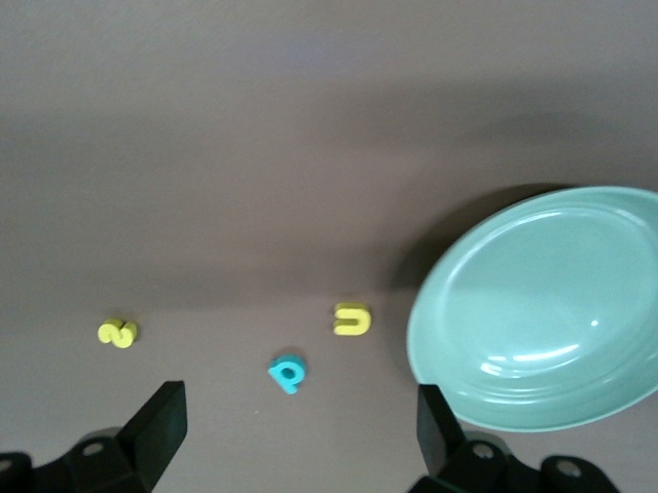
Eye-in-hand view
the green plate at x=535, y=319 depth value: 28 cm
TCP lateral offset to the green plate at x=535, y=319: right 16 cm
